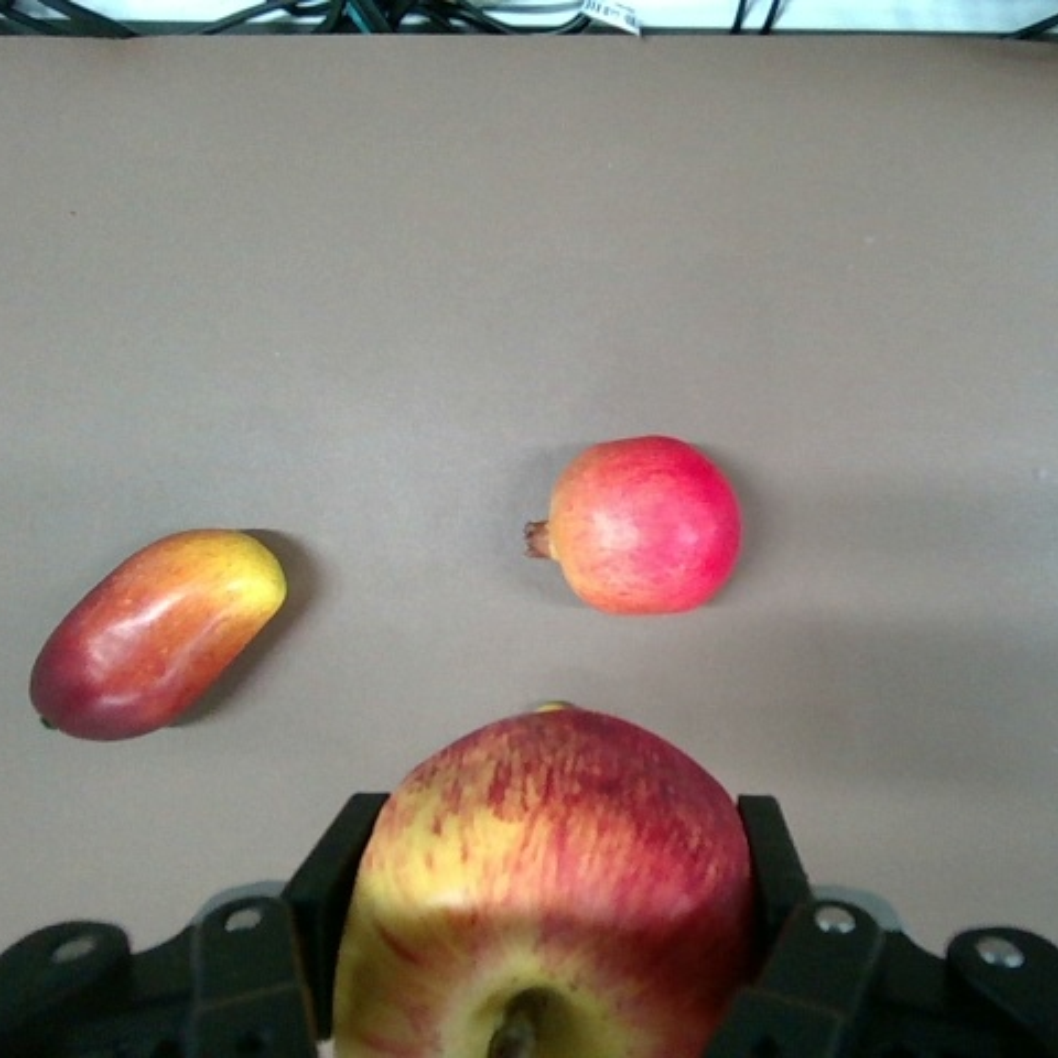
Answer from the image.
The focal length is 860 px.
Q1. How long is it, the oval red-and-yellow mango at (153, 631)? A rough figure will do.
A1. 112mm

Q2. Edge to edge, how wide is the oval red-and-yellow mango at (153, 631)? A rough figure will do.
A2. 62mm

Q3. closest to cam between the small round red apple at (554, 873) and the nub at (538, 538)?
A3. the small round red apple

